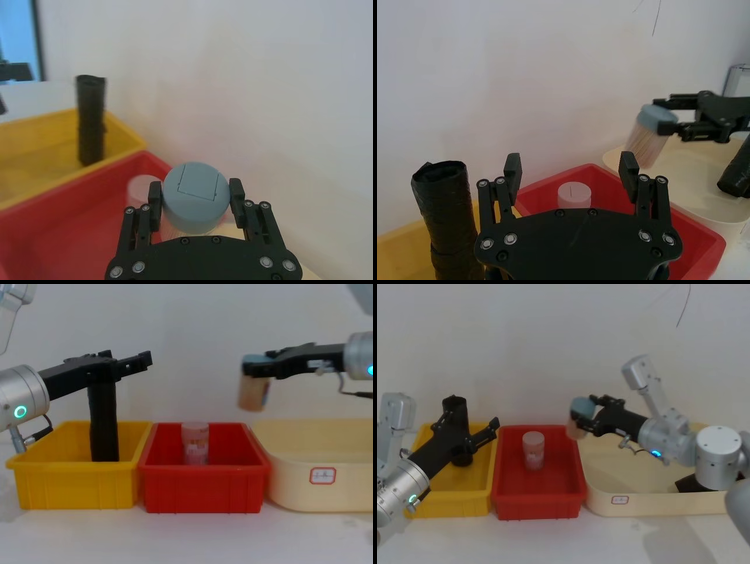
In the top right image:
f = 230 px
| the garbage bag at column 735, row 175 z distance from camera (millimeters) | 451 |
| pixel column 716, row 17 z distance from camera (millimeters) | 623 |
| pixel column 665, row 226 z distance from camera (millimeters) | 111 |
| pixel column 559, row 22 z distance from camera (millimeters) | 366 |
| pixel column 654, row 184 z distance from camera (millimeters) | 148 |
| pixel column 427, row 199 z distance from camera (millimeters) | 202 |
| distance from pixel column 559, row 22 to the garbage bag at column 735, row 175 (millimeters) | 442 |
